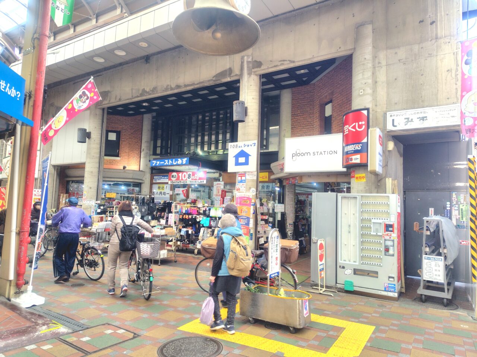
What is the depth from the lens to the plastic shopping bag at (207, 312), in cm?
390.0
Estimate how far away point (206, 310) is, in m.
3.83
